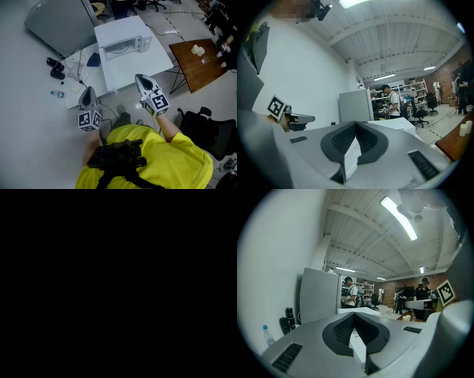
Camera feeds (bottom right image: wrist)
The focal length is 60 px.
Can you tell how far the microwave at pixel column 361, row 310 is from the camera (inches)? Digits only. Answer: 27.3
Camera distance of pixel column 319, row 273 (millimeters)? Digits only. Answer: 664
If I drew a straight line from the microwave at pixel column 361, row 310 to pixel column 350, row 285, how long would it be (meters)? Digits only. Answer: 0.991
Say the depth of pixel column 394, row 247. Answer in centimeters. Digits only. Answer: 168.1
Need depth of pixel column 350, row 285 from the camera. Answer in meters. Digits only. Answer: 1.618
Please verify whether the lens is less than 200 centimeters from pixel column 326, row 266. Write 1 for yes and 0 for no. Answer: 0
